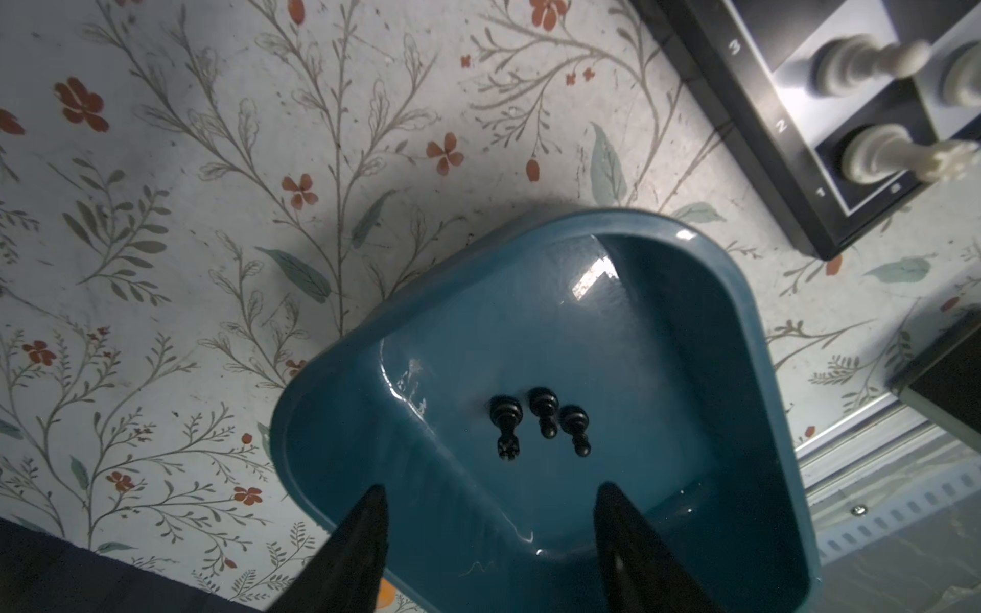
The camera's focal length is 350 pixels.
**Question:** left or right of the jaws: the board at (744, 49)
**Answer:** right

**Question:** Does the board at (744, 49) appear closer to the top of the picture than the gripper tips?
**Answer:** yes

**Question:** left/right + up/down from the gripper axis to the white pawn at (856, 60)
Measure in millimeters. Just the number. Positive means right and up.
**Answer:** [113, 104]

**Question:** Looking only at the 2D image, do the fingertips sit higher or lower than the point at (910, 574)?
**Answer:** higher

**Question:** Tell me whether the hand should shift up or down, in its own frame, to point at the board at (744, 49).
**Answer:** up

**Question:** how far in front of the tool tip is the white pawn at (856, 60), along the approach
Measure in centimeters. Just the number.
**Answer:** 6.2

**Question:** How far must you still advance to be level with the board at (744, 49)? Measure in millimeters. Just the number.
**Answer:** 71

